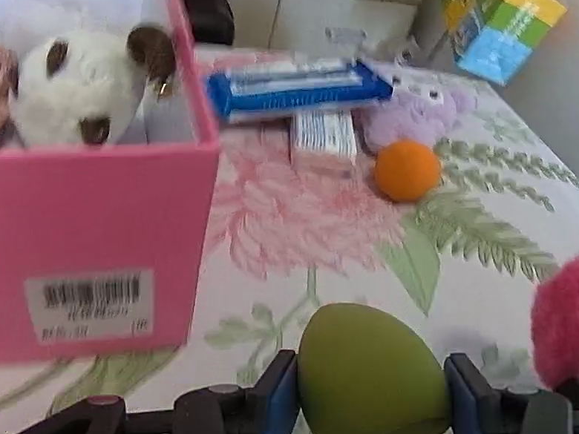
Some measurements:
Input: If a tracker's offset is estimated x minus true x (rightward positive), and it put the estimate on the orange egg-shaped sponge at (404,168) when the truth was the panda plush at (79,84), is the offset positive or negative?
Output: positive
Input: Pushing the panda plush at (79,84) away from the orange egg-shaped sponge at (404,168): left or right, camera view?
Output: left
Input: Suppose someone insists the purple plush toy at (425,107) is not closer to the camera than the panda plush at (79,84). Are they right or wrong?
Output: right
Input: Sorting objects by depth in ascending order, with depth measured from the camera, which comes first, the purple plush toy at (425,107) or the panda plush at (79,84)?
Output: the panda plush
